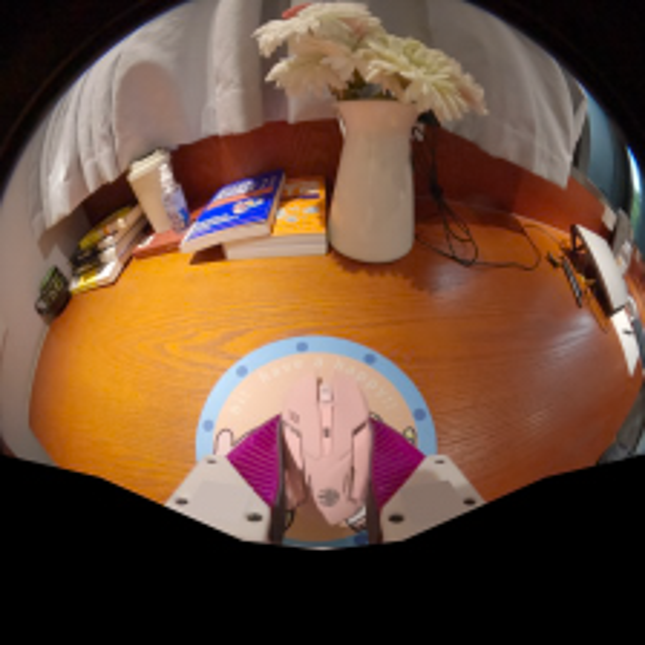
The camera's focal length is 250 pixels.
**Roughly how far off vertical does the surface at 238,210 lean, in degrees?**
84°

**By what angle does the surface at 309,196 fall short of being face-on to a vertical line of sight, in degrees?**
2°

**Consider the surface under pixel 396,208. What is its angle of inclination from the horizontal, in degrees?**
79°

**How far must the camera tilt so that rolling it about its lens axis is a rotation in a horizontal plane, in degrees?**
37°

